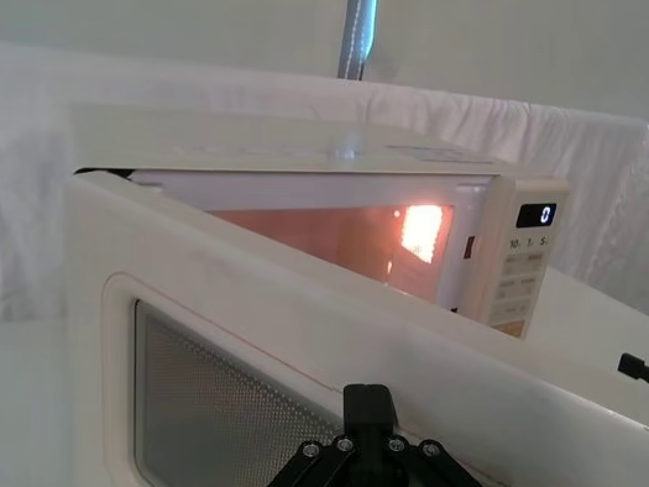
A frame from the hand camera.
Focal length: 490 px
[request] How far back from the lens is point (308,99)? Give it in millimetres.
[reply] 695 millimetres
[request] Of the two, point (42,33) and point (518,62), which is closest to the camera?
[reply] Point (42,33)
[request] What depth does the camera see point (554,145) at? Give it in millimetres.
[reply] 962 millimetres
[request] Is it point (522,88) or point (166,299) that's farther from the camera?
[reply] Point (522,88)
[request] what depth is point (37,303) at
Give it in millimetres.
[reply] 630 millimetres
